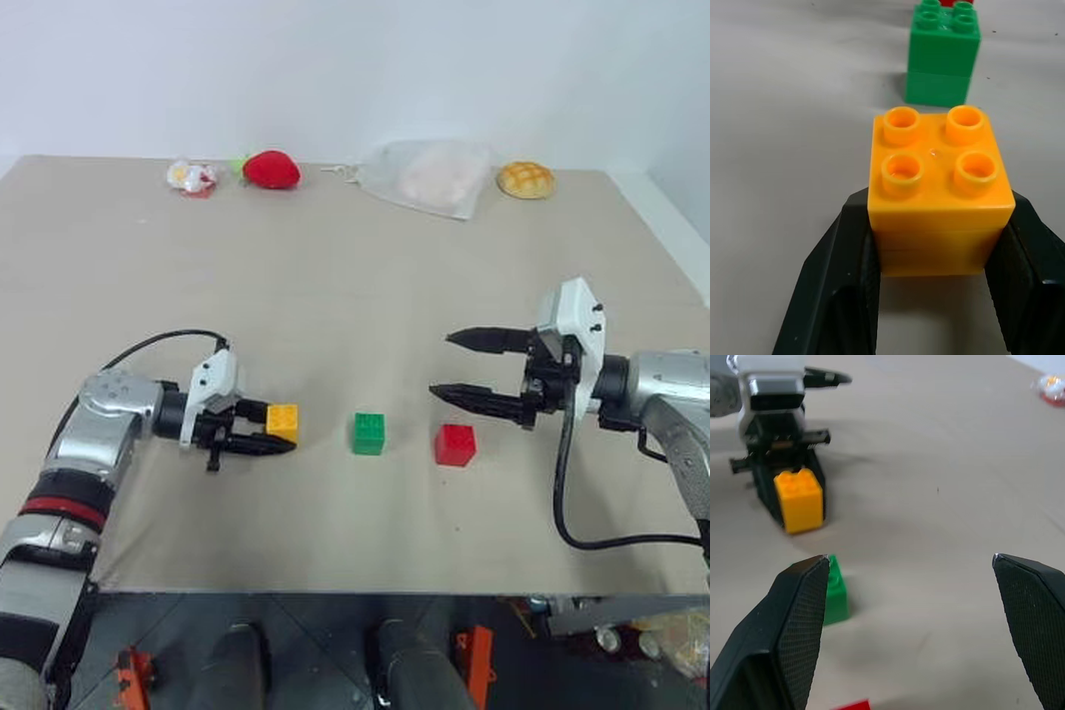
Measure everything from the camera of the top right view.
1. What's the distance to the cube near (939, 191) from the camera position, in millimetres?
66 mm
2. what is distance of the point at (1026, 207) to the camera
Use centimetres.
7.3 cm
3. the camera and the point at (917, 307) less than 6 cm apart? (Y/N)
N
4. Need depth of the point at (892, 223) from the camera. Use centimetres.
6.8 cm
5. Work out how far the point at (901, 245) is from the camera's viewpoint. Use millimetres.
75 mm
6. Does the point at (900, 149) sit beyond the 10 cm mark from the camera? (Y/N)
N
